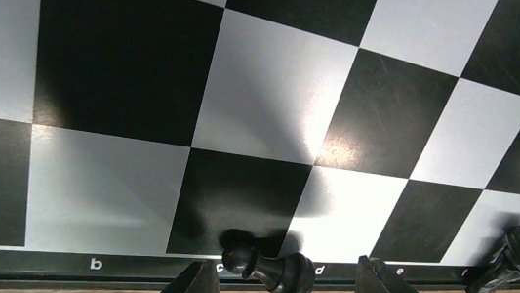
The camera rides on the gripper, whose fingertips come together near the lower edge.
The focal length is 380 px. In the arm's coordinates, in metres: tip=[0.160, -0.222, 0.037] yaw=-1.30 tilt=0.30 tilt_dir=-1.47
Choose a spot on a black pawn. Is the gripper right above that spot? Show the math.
Black pawn: pixel (287, 275)
Going straight down, the gripper lands at: (281, 263)
Error right in the image ≈ 0.001 m
Error up in the image ≈ -0.003 m
Image right, in the arm's axes = (cos(yaw), sin(yaw)) = (cos(-1.30), sin(-1.30)) = (0.267, -0.964)
Image up, in the arm's axes = (-sin(yaw), cos(yaw)) = (0.964, 0.267)
Move = error right · image right + error up · image up = 0.001 · (0.267, -0.964) + (-0.003) · (0.964, 0.267) = (-0.003, -0.002) m
Goal = tip + move = (0.160, -0.222) + (-0.003, -0.002) = (0.157, -0.224) m
Distance to move = √((-0.003)² + (-0.002)²) = 0.004 m
Lined up (within 0.02 m)? 0.004 < 0.02, so yes
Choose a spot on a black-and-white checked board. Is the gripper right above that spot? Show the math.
Black-and-white checked board: pixel (339, 82)
Going straight down, the gripper lands at: (281, 263)
Error right in the image ≈ 0.018 m
Error up in the image ≈ 0.045 m
Image right, in the arm's axes = (cos(yaw), sin(yaw)) = (cos(-1.30), sin(-1.30)) = (0.267, -0.964)
Image up, in the arm's axes = (-sin(yaw), cos(yaw)) = (0.964, 0.267)
Move = error right · image right + error up · image up = 0.018 · (0.267, -0.964) + 0.045 · (0.964, 0.267) = (0.048, -0.005) m
Goal = tip + move = (0.160, -0.222) + (0.048, -0.005) = (0.208, -0.227) m
Distance to move = √(0.048² + (-0.005)²) = 0.048 m
Lined up (within 0.02 m)? 0.048 ≥ 0.02, so no
